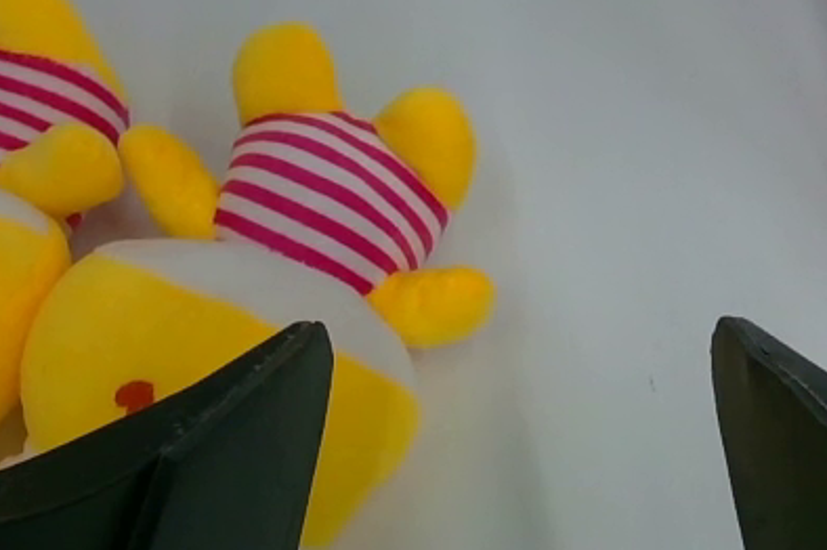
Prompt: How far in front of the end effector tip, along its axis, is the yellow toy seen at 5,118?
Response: The yellow toy seen at 5,118 is 0.126 m ahead.

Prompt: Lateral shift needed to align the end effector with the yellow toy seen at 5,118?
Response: Just about 0.175 m to the left.

